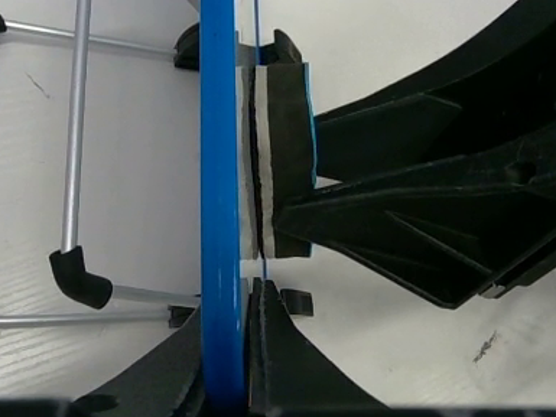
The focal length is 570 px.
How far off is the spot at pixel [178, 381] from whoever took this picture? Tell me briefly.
About 0.082 m.
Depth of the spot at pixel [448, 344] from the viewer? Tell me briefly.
Roughly 0.342 m.
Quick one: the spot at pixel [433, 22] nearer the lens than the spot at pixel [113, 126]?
no
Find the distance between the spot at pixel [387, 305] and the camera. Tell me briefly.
0.333 m from the camera.
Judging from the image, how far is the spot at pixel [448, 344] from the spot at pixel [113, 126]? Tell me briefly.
Close to 0.232 m.
